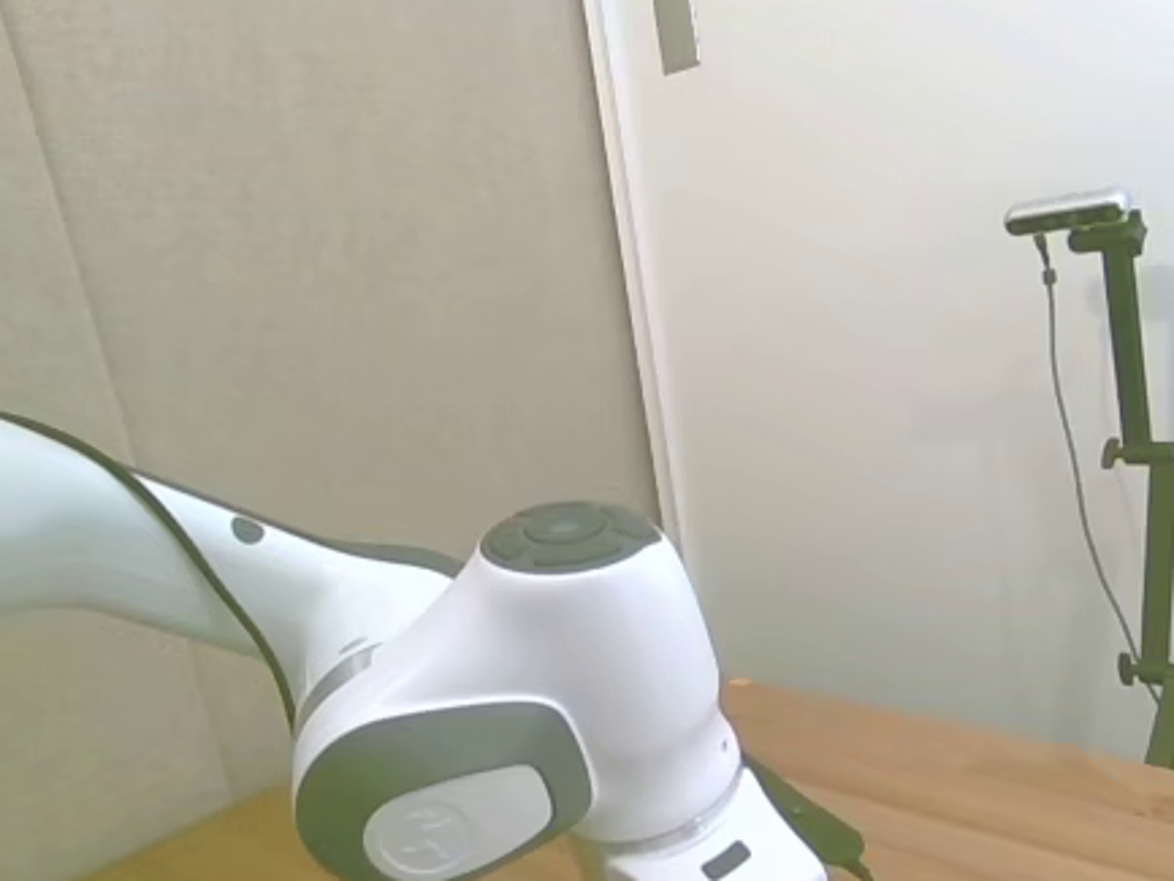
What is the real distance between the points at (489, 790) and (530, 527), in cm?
10.3
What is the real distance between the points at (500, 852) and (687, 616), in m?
0.116
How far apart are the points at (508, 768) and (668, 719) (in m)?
0.068
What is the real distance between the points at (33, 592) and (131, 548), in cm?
3.9
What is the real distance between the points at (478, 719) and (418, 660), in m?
0.034
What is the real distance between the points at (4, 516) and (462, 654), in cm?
16.0
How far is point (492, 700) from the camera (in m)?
0.403
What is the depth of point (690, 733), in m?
0.442
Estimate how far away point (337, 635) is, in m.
0.462
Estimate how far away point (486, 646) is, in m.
0.406
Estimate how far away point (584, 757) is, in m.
0.421
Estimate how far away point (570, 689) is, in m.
0.414
